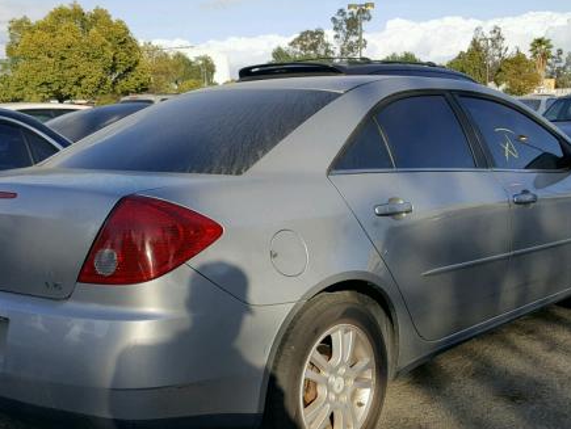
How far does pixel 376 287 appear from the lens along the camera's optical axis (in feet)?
11.2

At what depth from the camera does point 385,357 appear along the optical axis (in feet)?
11.5

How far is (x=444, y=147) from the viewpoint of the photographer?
13.2 feet

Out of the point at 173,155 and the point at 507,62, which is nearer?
the point at 173,155

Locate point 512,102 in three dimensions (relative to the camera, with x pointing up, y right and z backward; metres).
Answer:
(0.65, 1.32, -4.70)

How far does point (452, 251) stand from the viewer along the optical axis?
3.80 meters

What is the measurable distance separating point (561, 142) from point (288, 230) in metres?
2.65

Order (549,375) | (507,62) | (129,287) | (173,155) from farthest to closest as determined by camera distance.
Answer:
1. (507,62)
2. (549,375)
3. (173,155)
4. (129,287)

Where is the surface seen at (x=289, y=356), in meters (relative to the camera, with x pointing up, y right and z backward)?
(-0.53, 0.01, -3.01)

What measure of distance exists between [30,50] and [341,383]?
6146 cm

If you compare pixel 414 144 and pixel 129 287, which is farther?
pixel 414 144

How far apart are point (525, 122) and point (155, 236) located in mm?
2811

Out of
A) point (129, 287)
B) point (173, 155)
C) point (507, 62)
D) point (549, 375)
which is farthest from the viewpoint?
point (507, 62)

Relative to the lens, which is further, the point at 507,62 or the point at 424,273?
the point at 507,62

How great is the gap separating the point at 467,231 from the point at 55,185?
6.35ft

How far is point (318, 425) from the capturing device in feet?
10.5

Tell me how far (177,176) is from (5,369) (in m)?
0.95

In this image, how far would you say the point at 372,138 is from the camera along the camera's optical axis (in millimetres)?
3645

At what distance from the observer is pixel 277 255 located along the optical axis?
298cm

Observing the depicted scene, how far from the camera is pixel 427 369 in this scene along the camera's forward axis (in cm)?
453

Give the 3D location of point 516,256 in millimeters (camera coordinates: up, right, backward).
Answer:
(-223, 1225, -4272)

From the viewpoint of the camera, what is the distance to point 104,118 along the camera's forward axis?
36.4 feet

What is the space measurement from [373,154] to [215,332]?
1.23m
